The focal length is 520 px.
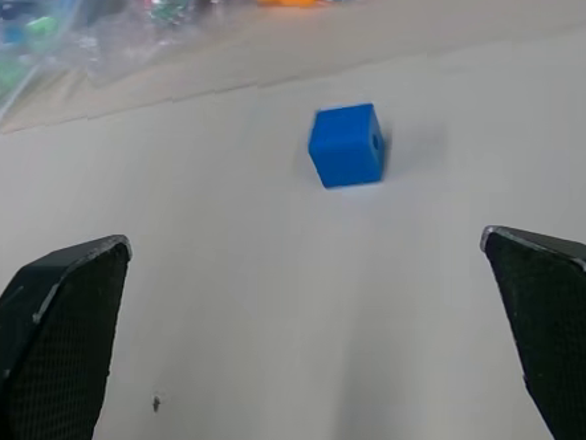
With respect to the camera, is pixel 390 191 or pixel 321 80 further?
pixel 321 80

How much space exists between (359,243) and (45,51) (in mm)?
377

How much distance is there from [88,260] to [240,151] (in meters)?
0.234

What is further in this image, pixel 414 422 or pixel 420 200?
pixel 420 200

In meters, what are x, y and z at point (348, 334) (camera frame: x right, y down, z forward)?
(0.020, 0.043, 0.198)

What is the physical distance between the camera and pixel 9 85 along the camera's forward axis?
1.525 ft

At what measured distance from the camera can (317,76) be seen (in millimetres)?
336

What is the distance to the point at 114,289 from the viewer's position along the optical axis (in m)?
0.092

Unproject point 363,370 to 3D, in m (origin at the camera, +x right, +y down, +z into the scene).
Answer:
(0.025, 0.053, 0.186)

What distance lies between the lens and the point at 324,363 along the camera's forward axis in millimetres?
193

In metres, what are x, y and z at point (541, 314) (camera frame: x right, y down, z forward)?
(0.040, 0.015, 0.086)

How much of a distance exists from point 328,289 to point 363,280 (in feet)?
0.050

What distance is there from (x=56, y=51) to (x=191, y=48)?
122 millimetres

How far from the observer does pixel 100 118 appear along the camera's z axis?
0.420 meters

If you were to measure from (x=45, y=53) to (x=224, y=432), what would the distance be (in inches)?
15.86

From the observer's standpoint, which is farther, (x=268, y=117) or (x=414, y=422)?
(x=268, y=117)

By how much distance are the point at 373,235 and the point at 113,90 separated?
314 mm

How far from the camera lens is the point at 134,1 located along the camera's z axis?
424 millimetres

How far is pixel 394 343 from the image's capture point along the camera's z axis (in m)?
0.188

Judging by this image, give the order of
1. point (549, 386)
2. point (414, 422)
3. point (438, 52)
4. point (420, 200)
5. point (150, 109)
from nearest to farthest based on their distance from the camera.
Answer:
point (549, 386), point (414, 422), point (420, 200), point (438, 52), point (150, 109)

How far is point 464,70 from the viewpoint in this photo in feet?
0.924

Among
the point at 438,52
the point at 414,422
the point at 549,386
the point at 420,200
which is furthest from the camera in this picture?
the point at 438,52

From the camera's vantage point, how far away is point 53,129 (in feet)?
1.452
